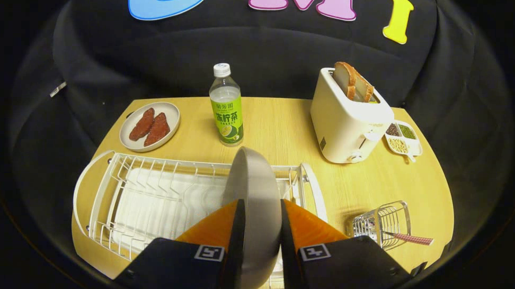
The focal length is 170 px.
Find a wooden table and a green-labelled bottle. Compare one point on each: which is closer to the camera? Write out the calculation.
Wooden table: pixel (285, 126), depth ~ 44.4 cm
Green-labelled bottle: pixel (225, 106), depth ~ 30.5 cm
Comparison: 30.5 < 44.4
Closer to the camera: green-labelled bottle
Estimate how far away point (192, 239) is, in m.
0.075
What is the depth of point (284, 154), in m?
0.382
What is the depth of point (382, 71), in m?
0.527
